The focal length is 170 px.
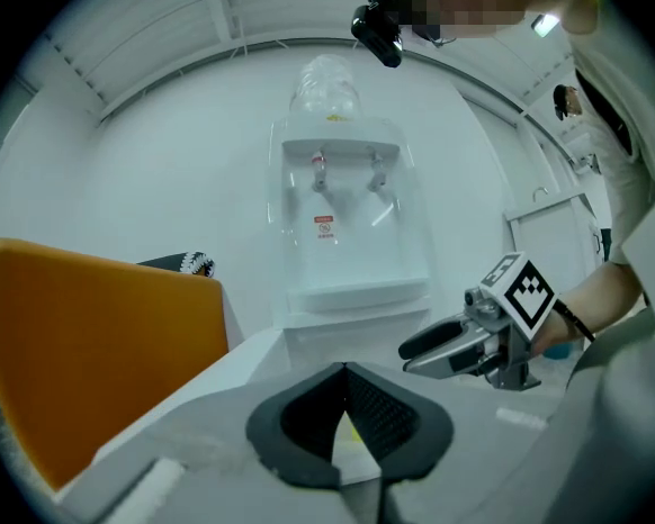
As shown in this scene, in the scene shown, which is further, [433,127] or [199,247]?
[433,127]

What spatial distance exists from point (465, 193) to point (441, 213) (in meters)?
0.25

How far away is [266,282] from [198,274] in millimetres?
267

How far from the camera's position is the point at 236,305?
595mm

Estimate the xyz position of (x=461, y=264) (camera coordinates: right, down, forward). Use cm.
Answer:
(59.4, 0.4, 62.9)

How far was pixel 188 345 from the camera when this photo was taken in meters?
0.36

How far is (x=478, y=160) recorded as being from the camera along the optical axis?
2.581 feet

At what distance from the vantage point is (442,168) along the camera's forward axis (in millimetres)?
734

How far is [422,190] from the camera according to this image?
689 mm

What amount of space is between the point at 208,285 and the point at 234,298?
114 mm

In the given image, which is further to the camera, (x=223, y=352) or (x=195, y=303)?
(x=223, y=352)

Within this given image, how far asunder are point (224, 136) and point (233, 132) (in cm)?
5.4

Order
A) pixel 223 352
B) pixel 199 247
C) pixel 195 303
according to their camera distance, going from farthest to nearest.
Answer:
pixel 199 247 → pixel 223 352 → pixel 195 303

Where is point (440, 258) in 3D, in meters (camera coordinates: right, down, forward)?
(0.474, -0.022, 0.631)

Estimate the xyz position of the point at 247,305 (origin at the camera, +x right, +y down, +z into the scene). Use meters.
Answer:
(-0.304, 0.160, 0.595)

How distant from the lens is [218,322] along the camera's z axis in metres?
0.54

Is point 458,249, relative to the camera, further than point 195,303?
Yes

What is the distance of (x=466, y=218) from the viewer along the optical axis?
681 mm

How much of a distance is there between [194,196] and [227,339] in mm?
671

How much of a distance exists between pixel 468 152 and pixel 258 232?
131.7 cm

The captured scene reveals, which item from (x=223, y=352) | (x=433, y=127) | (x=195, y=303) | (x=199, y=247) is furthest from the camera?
(x=433, y=127)

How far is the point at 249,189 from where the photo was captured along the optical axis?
68.4 cm

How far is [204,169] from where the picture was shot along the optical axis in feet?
2.32
